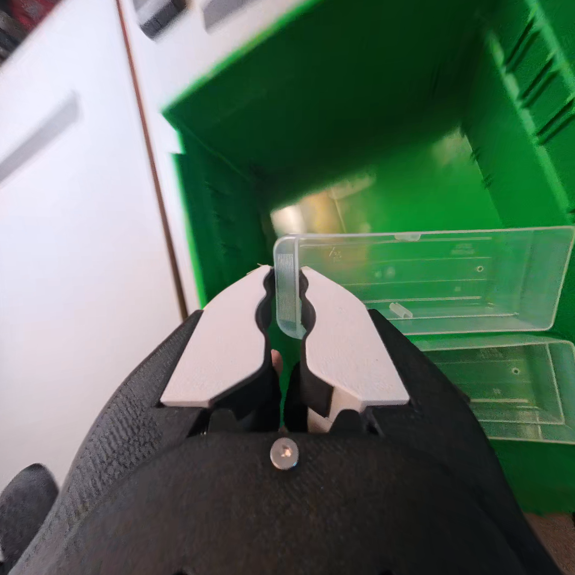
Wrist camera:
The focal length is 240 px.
Question: Between the spot at pixel <198, 385> and the spot at pixel <450, 252>, which is at greater depth?
Answer: The spot at pixel <450, 252> is farther.

Question: In this picture, how far from the camera is the spot at pixel <497, 112>? A rough figure will do.
Answer: Approximately 15 cm.

Question: How far are the spot at pixel <450, 252> and the spot at pixel <246, 493> from each other? A rough figure will do.
Answer: The distance is about 17 cm.

Question: closer one? the spot at pixel <480, 86> / the spot at pixel <40, 433>
Answer: the spot at pixel <480, 86>

Question: Can you tell me whether the spot at pixel <246, 493> or the spot at pixel <337, 394> is closer to the camera?
Answer: The spot at pixel <246, 493>, by the look of it.

Question: Estimate the real-world distance between the spot at pixel <40, 433> and the spot at pixel <497, 112>. A rough figure will do.
Answer: Looks like 61 cm.

Question: How far do you reckon the spot at pixel <198, 385> is from the spot at pixel <337, 394>? A rough figure will do.
Answer: I get 4 cm.

